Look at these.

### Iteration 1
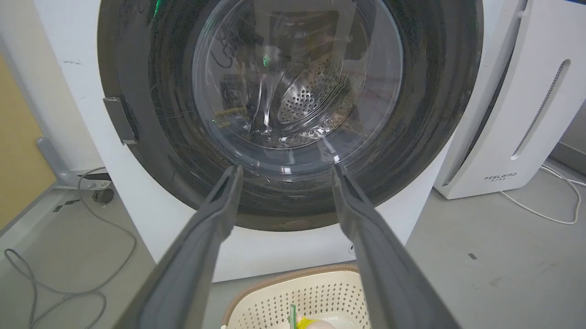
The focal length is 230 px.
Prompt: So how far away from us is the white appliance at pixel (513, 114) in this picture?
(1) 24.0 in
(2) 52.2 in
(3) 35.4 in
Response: (1)


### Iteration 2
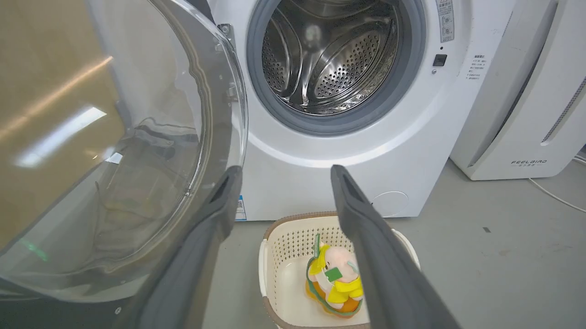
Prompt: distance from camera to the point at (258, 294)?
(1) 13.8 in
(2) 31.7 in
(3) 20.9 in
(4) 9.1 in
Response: (3)


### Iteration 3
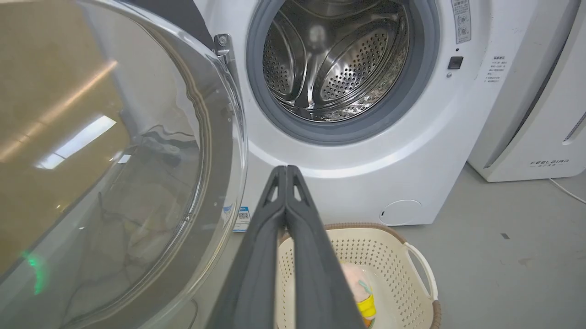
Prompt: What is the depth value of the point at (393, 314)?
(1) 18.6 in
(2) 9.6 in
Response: (1)

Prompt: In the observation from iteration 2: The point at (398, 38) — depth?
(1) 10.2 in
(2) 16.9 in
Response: (2)

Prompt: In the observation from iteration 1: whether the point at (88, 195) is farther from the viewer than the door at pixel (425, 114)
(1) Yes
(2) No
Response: (1)

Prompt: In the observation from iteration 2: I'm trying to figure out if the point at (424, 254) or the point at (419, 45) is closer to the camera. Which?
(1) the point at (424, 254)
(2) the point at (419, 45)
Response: (2)

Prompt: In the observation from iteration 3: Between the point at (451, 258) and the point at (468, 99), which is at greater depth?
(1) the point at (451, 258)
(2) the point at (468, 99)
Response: (1)

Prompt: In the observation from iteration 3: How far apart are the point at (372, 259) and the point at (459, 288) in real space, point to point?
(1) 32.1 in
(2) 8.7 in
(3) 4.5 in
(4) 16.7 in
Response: (2)

